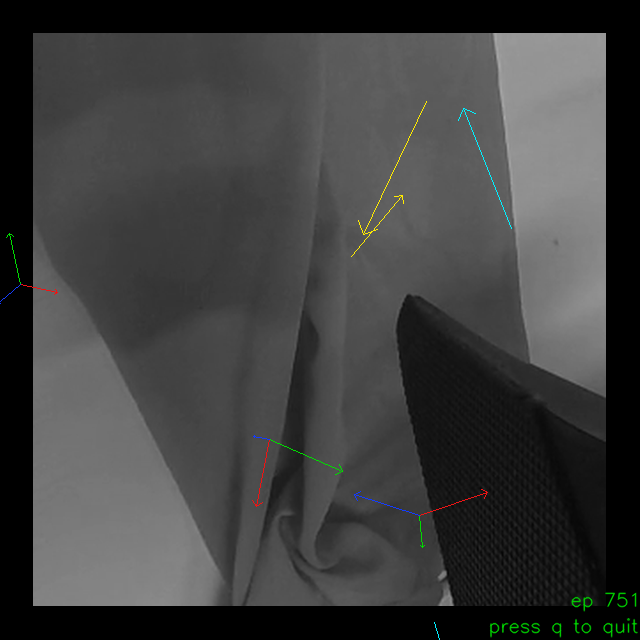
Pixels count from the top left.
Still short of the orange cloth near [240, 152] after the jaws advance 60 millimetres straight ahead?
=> yes
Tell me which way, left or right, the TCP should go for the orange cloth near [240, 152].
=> right
